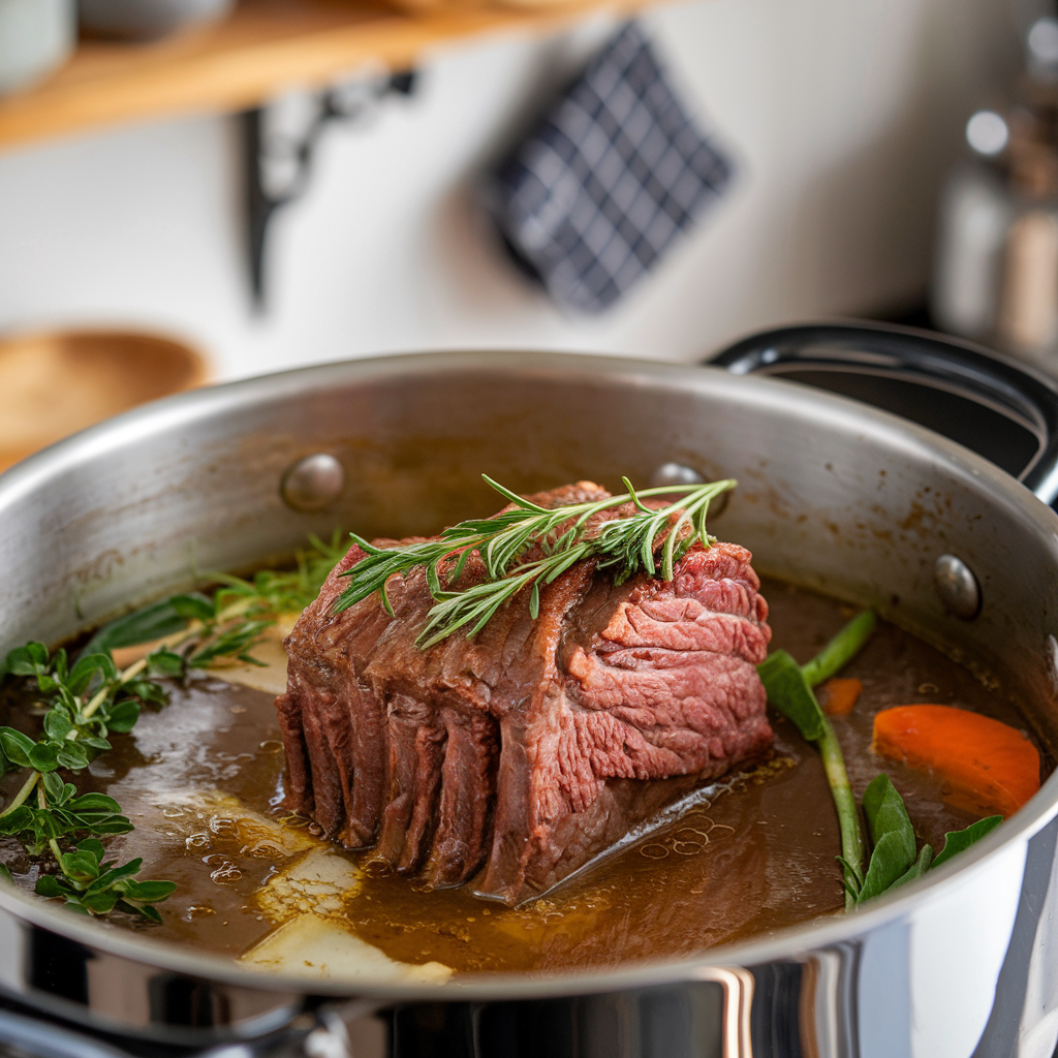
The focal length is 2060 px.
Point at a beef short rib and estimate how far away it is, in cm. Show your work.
Pixel: (522, 714)
Opposite edges: (289, 769), (763, 659)
Span in pixels = sqrt((763 - 289)^2 + (769 - 659)^2) = 487 px
Physical span: about 12.9 cm
Depth = focal length * physical span / span in pixels = 2060 * 12.9 / 487 = 54.6 cm
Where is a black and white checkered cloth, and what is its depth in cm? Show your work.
Pixel: (605, 179)
Opposite edges: (550, 293), (660, 67)
Span in pixels = sqrt((660 - 550)^2 + (293 - 67)^2) = 251 px
Physical span: about 14.9 cm
Depth = focal length * physical span / span in pixels = 2060 * 14.9 / 251 = 122.3 cm
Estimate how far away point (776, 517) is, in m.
0.674
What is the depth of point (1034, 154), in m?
1.311
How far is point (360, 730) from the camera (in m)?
0.547
